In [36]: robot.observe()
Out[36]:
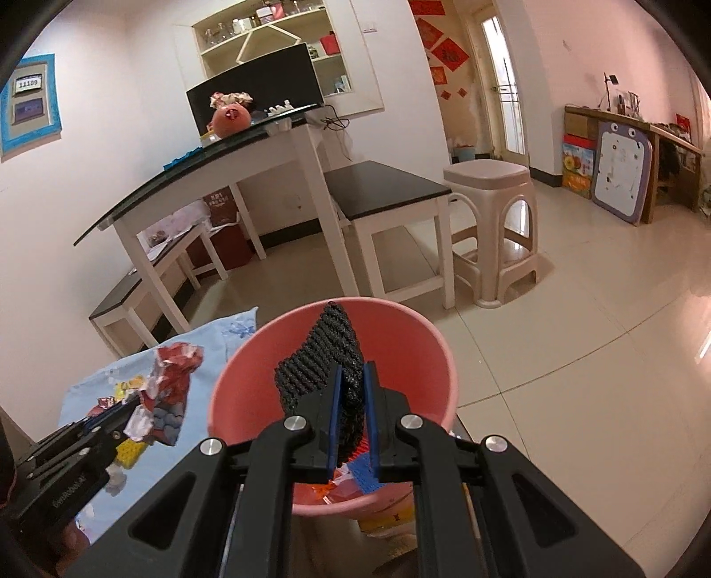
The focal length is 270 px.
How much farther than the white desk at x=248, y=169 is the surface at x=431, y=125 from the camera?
93.8 centimetres
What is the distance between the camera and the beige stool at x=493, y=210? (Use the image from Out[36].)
73.9 centimetres
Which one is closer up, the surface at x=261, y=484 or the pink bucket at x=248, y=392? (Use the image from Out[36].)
the surface at x=261, y=484
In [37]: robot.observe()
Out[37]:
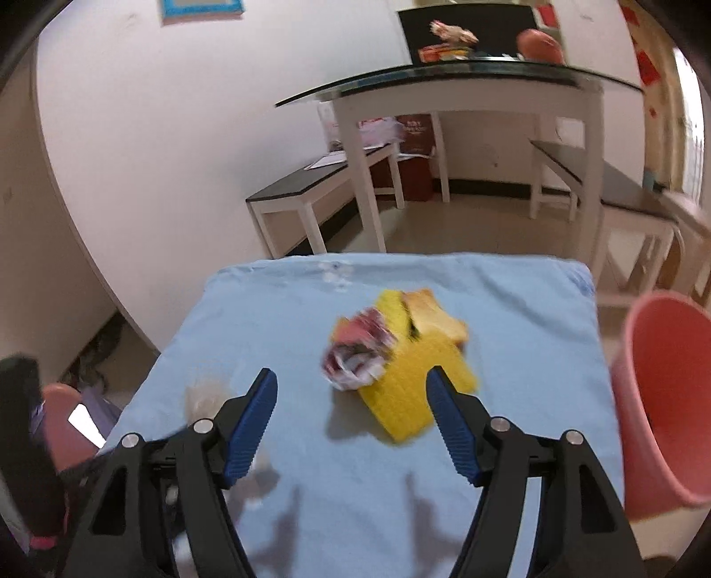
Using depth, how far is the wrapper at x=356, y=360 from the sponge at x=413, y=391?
4.6 centimetres
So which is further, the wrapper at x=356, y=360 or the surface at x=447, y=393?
the wrapper at x=356, y=360
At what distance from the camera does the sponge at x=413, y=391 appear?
17.8 centimetres
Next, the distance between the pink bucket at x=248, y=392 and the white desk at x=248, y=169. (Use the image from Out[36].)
51.9 centimetres
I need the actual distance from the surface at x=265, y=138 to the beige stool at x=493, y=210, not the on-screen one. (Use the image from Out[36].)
68.0 centimetres
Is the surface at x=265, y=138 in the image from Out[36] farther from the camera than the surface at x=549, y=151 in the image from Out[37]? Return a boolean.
false
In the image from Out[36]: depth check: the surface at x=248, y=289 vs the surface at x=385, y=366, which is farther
the surface at x=248, y=289
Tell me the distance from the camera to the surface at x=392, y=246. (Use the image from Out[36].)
147.9 centimetres
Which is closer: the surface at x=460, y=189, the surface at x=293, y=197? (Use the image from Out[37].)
the surface at x=293, y=197
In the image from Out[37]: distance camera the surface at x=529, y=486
12.0 centimetres
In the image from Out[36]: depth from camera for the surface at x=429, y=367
24.1 centimetres
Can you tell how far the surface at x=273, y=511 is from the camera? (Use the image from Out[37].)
14.9 centimetres
